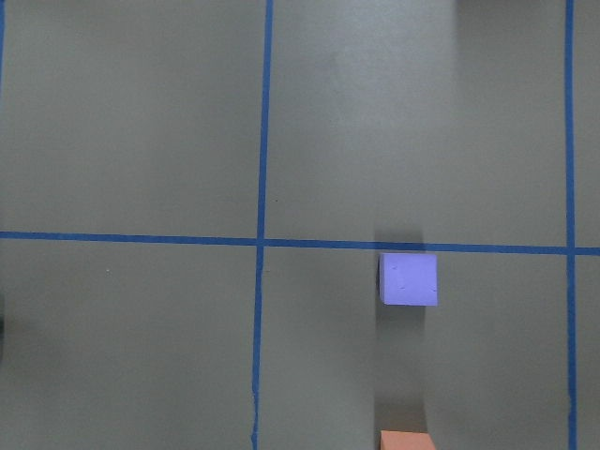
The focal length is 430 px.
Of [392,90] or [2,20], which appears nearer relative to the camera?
[392,90]

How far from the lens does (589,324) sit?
548 millimetres

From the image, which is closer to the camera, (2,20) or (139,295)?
(139,295)

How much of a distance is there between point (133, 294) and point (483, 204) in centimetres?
48.7

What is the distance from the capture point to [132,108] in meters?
0.612

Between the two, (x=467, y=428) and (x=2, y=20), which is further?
(x=2, y=20)

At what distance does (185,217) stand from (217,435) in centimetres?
29.5

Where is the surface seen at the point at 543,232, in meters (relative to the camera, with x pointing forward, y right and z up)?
(0.559, 0.314, -0.011)

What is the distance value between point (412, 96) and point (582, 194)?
25.3 centimetres

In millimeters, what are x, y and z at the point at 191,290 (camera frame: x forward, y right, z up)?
(591, -148, -91)

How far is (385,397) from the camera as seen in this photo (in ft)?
1.842

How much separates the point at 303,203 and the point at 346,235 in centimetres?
7.2

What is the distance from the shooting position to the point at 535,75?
0.571 metres

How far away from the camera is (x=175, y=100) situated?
1.995ft

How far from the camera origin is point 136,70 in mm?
615

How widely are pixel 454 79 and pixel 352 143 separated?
0.160 m

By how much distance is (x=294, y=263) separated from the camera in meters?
0.582

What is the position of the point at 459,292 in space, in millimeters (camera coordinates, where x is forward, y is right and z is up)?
(563, 208, -89)

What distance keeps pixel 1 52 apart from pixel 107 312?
41.6cm

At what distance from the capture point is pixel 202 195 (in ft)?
1.960

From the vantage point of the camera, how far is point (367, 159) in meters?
0.582
